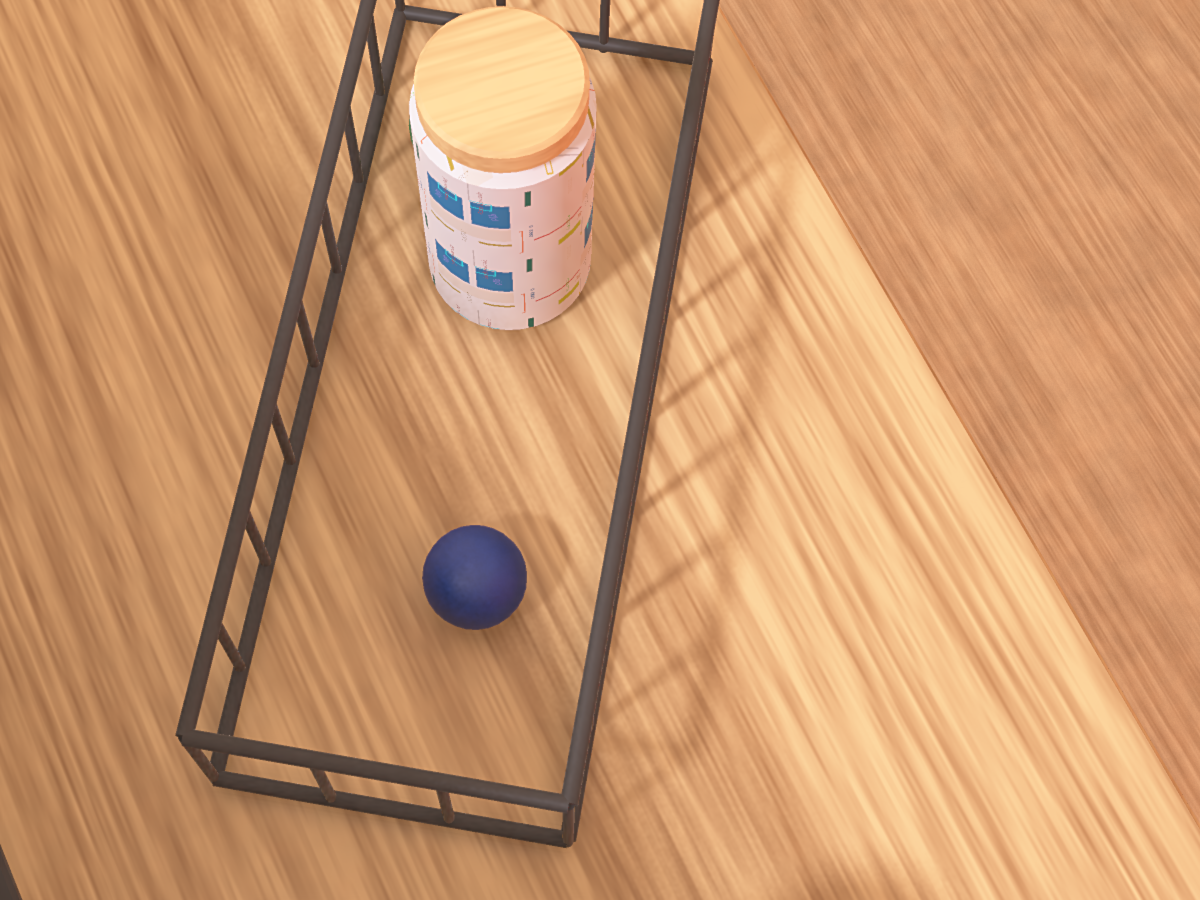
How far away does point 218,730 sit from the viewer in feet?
2.670

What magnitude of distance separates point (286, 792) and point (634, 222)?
0.971 feet

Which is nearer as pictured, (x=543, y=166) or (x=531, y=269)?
(x=543, y=166)

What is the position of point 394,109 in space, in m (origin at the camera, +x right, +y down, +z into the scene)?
(-0.094, -0.156, 0.926)

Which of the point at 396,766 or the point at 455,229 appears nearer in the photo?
the point at 396,766

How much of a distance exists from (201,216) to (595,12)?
8.18 inches

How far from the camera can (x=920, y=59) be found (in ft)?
6.301

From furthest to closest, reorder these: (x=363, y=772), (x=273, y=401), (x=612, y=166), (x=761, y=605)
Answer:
(x=612, y=166) → (x=761, y=605) → (x=273, y=401) → (x=363, y=772)

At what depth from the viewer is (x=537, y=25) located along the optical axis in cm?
76.5

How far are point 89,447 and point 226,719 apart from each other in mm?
138

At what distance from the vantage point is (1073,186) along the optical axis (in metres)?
1.874

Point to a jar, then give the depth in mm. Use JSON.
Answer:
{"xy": [505, 165], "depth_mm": 751}

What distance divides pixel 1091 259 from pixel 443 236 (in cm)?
115.1

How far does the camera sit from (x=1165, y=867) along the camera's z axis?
0.808 m

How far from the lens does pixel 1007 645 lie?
840mm

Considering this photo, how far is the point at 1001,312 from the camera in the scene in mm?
1826

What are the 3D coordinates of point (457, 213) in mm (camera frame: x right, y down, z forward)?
(-56, -93, 790)

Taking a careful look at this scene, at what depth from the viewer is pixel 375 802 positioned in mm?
803
